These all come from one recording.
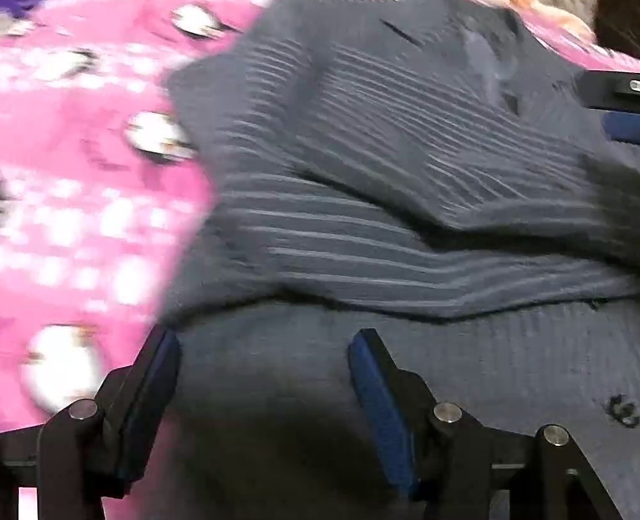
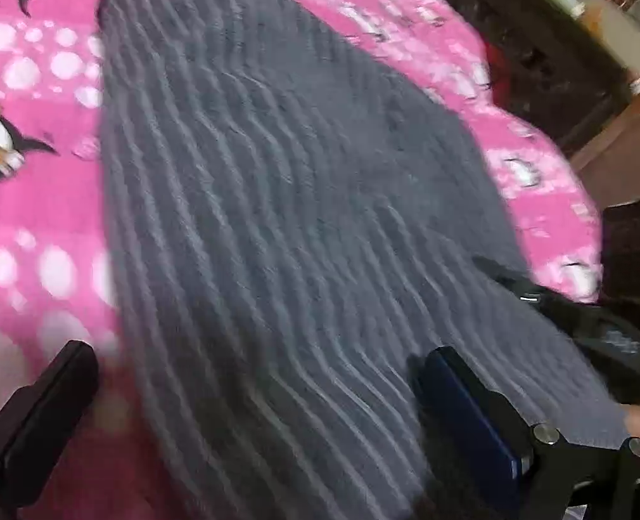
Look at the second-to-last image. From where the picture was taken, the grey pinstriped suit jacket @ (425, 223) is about 14.9 centimeters away.
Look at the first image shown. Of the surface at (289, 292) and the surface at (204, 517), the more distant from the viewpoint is the surface at (289, 292).
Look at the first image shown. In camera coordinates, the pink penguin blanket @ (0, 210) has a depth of 14.2 centimeters.
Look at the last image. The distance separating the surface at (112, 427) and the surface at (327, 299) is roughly 7.5 centimeters.
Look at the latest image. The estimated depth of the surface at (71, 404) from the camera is 7.9 centimeters.
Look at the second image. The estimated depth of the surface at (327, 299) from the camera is 12.1 centimeters.
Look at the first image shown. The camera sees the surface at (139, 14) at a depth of 25.0 centimeters.
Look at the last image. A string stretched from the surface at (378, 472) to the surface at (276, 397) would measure 3.3 centimeters.
